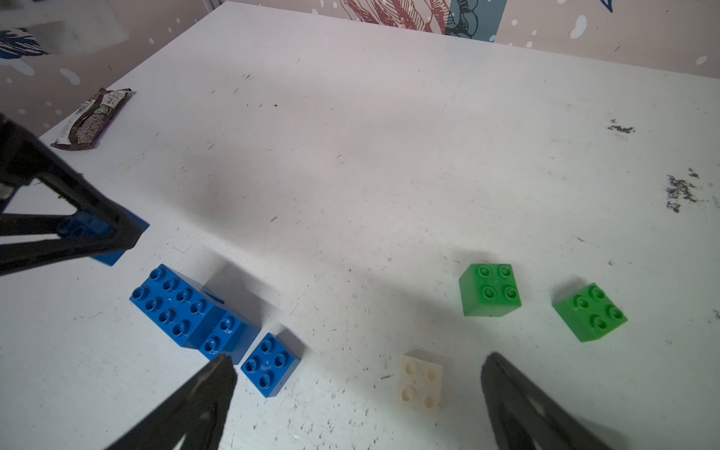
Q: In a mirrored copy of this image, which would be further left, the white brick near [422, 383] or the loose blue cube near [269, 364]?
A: the white brick
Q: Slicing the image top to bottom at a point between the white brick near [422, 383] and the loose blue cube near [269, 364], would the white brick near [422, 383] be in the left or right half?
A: right
